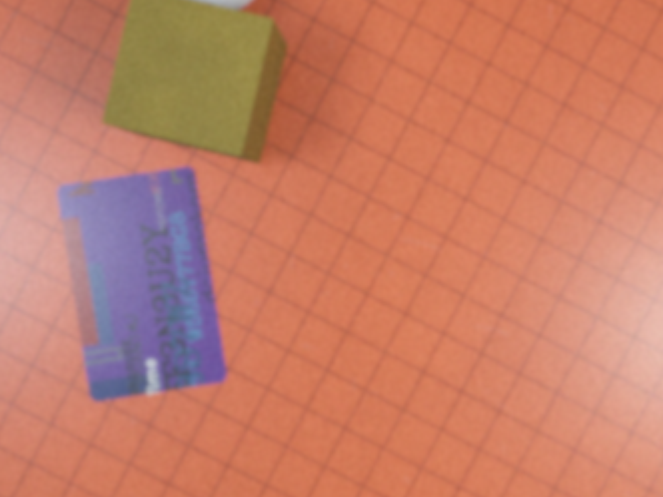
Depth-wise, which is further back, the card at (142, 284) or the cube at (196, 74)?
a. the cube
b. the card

b

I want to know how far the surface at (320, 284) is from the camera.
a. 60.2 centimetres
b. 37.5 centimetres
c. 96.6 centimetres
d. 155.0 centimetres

b

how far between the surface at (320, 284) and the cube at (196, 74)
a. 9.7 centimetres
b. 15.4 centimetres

a

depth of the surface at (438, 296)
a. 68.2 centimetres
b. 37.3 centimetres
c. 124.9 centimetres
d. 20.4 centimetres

b

